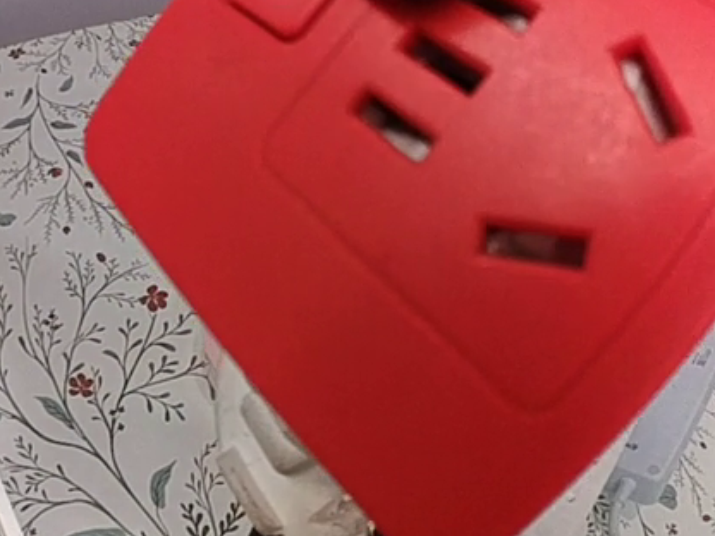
does the plug near (289, 502) sit further than 0.03m away from the lens
Reply YES or NO.
YES
does point (48, 425) sit further than 0.43m away from the lens
Reply YES or NO.
NO
does point (117, 14) sit further than 0.4m away from the lens
Reply YES or NO.
YES
does point (631, 438) sit further than 0.27m away from the lens
Reply YES or NO.
YES
